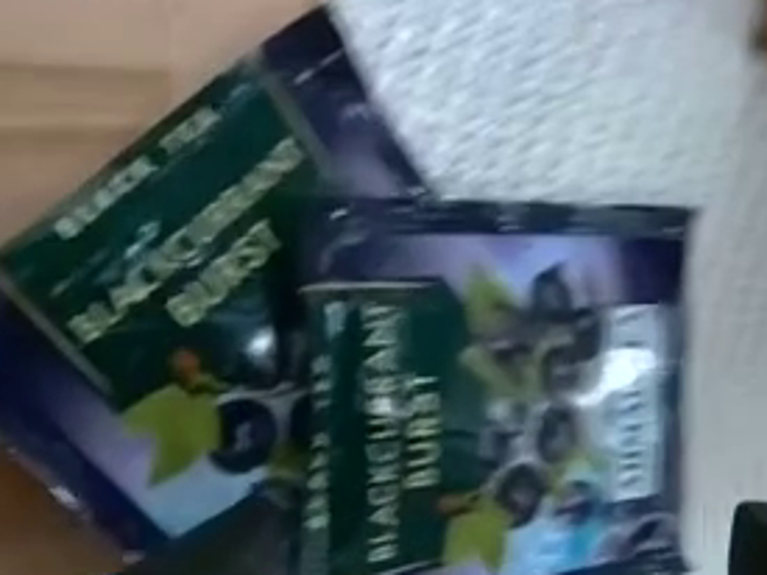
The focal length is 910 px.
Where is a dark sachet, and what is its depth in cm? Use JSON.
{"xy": [110, 341], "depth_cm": 11.1}
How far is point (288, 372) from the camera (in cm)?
12.3
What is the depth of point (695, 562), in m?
0.18
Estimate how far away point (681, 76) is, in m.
0.16
